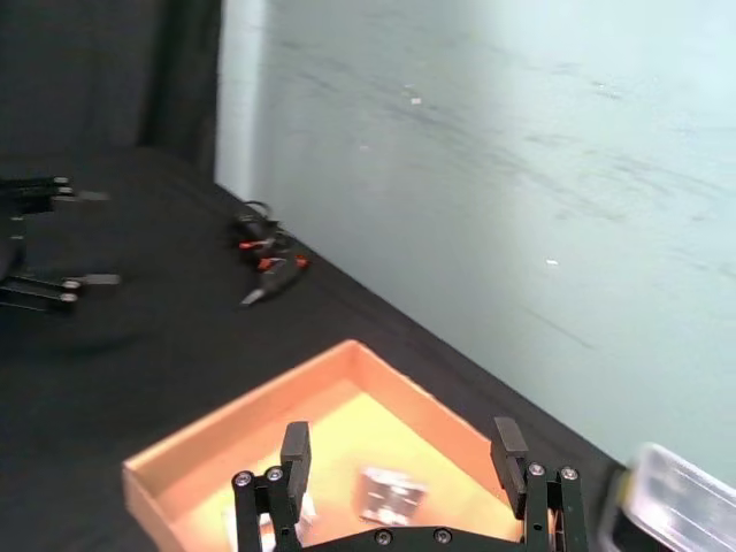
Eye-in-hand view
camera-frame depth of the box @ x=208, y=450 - 11.9in
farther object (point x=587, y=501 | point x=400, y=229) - point x=400, y=229
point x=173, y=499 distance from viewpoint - 11.0in
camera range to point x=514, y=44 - 25.2in
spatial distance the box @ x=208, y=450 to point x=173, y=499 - 1.4in
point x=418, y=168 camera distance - 31.3in
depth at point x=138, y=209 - 22.5in
